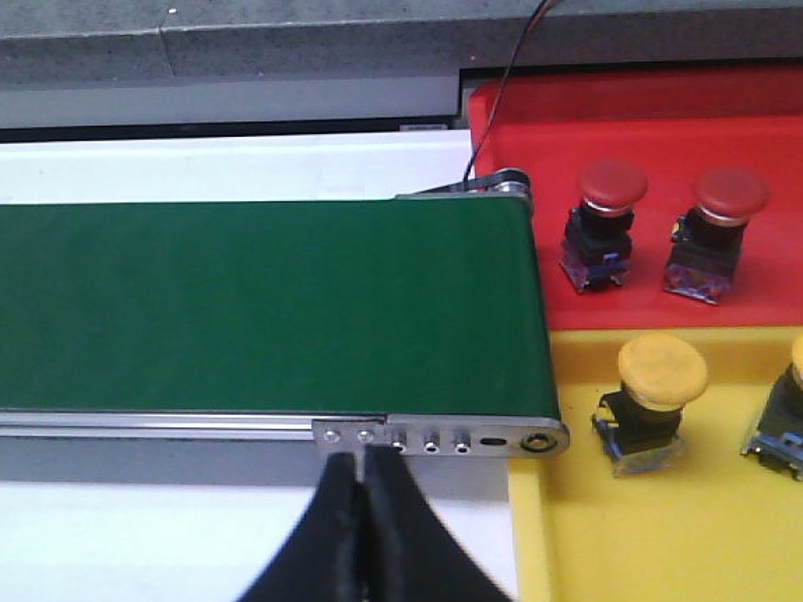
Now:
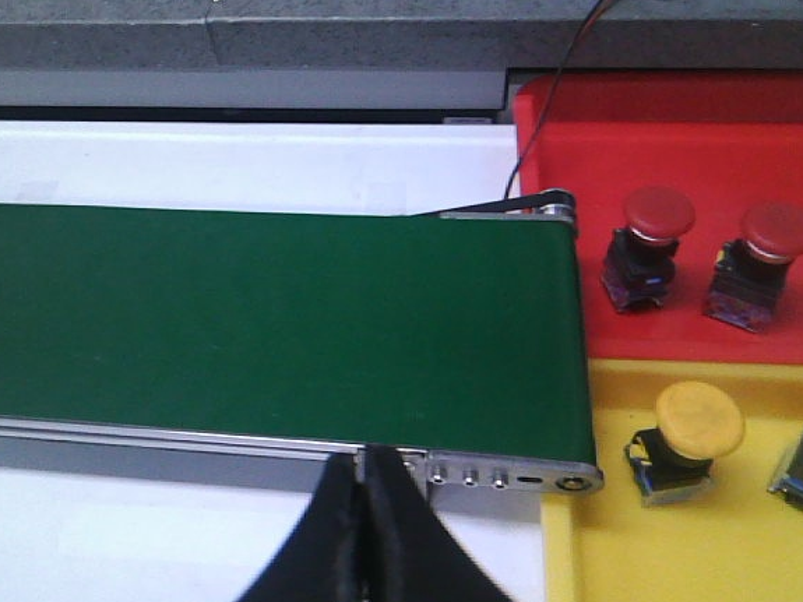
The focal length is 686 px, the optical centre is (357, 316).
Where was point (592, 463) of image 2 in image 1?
[556, 417]
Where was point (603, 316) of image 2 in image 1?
[565, 297]
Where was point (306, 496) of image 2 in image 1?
[265, 487]
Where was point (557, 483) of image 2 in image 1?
[522, 444]
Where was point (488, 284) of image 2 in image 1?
[444, 256]
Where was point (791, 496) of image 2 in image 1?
[764, 456]
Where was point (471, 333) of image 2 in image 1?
[428, 302]
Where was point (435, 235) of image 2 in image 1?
[391, 213]
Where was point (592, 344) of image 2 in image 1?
[554, 318]
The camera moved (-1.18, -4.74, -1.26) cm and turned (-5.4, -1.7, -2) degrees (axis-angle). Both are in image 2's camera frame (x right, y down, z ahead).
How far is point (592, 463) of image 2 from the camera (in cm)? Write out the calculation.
Same point in image 1: (556, 417)
Lens distortion: small
With the camera's turn undone = (556, 417) rotated by (5.4, 1.7, 2) degrees = (574, 359)
Shift in y = 359 − 463 = -104 px
Pixels from centre = 359 − 316 = 43 px
Depth = (focal length × move down − pixels from centre × move ahead) / shift = (686 × (-4.74) − 43 × (-1.26)) / (-104) = (-3251.64 − (-54.18)) / (-104) = -3197.46 / (-104) = 30.7 cm
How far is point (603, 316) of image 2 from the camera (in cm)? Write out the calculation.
Same point in image 1: (565, 297)
Lens distortion: small
With the camera's turn undone = (565, 297) rotated by (5.4, 1.7, 2) degrees = (591, 239)
Shift in y = 239 − 316 = -77 px
Pixels from centre = 239 − 316 = -77 px
Depth = (focal length × move down − pixels from centre × move ahead) / shift = (686 × (-4.74) − (-77) × (-1.26)) / (-77) = (-3251.64 − 97.02) / (-77) = -3348.66 / (-77) = 43.5 cm
